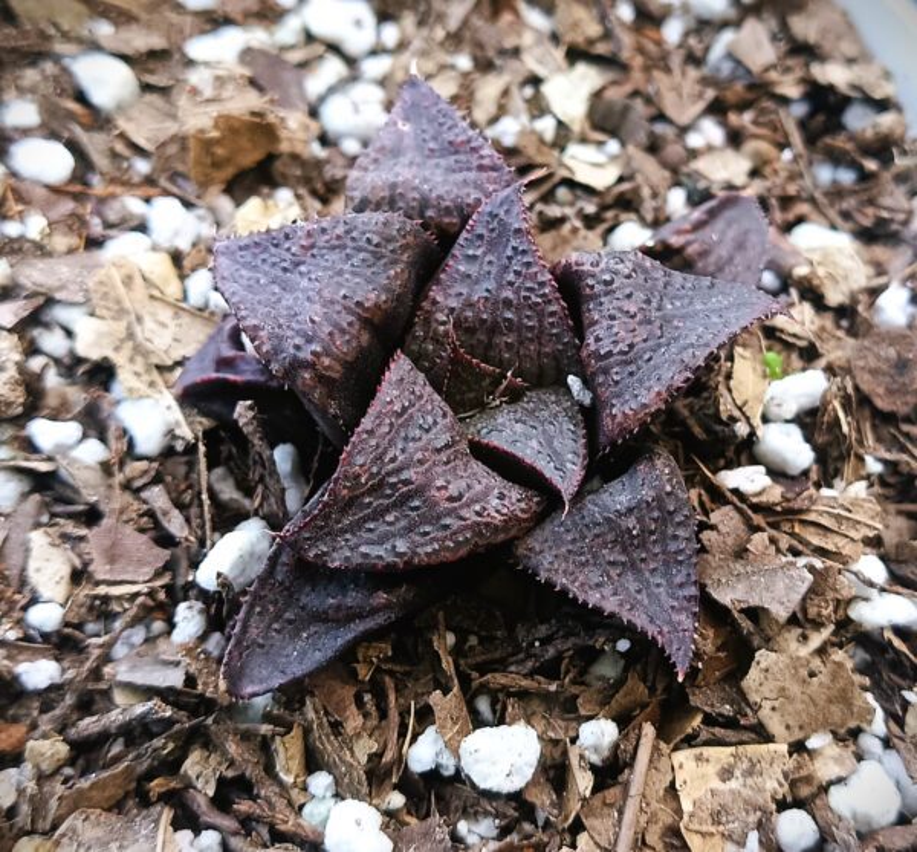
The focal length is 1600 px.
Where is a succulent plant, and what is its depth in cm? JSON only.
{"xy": [468, 393], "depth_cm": 12.8}
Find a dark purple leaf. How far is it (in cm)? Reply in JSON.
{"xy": [410, 488], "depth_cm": 11.8}
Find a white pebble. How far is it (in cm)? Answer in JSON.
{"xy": [225, 45], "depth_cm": 16.4}
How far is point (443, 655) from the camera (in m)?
0.130
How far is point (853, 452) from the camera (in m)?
0.145
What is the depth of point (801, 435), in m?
0.144
